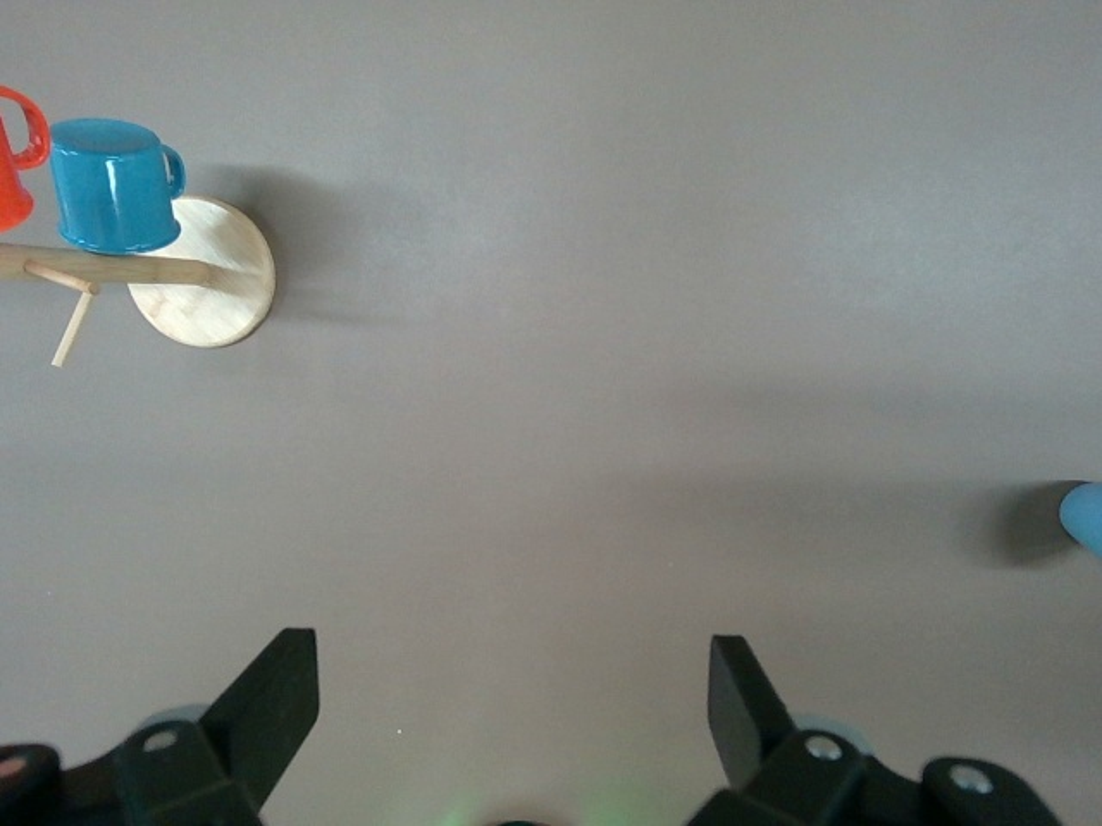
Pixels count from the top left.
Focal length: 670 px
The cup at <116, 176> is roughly 3 inches across.
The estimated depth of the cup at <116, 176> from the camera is 17 inches.
